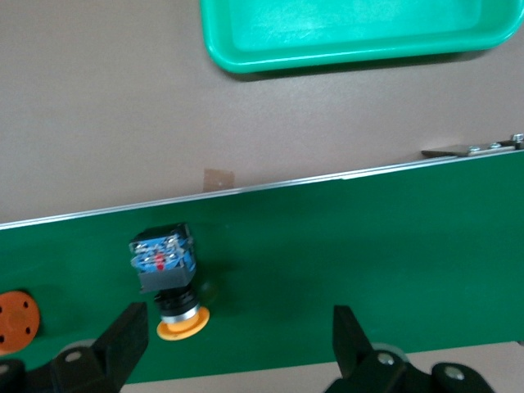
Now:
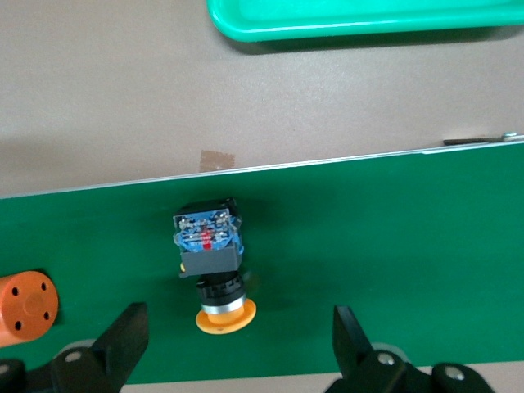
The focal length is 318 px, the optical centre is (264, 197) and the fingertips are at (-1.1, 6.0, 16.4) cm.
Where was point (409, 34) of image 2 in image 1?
[387, 58]
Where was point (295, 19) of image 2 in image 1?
[283, 49]
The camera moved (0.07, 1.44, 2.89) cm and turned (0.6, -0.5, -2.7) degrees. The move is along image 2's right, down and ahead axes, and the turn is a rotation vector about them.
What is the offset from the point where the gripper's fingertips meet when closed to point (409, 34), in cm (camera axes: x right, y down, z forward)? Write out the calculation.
Match in image 1: (387, 58)
Lens distortion: small
With the camera's turn undone = (387, 58) rotated by (-0.6, 0.5, 2.7) degrees = (396, 67)
Shift in y = 67 - 34 = 33 px
Pixels from centre = 67 - 197 = -130 px
Depth = (focal length * move down - pixels from centre * move ahead) / shift = (318 * 1.44 - (-130) * 2.89) / 33 = (457.92 - (-375.7)) / 33 = 833.62 / 33 = 25.3 cm
Right of the camera: about 11.7 cm
Down from the camera: about -13.1 cm
From the fingertips = (right, down, depth) - fingertips = (11.7, -13.1, 25.3) - (-1.1, 6.0, 16.4) = (12.8, -19.1, 8.9) cm
Would the fingertips close on that exact spot? no
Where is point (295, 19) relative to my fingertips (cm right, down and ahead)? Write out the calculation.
Match in image 1: (283, 49)
Lens distortion: small
With the camera's turn undone = (283, 49) rotated by (-0.6, 0.5, 2.7) degrees = (293, 54)
Shift in y = 54 - 19 = 35 px
Pixels from centre = 54 - 197 = -143 px
Depth = (focal length * move down - pixels from centre * move ahead) / shift = (318 * 1.44 - (-143) * 2.89) / 35 = (457.92 - (-413.27)) / 35 = 871.19 / 35 = 24.9 cm
Right of the camera: about 2.5 cm
Down from the camera: about -14.1 cm
From the fingertips = (right, down, depth) - fingertips = (2.5, -14.1, 24.9) - (-1.1, 6.0, 16.4) = (3.6, -20.1, 8.5) cm
Would the fingertips close on that exact spot? no
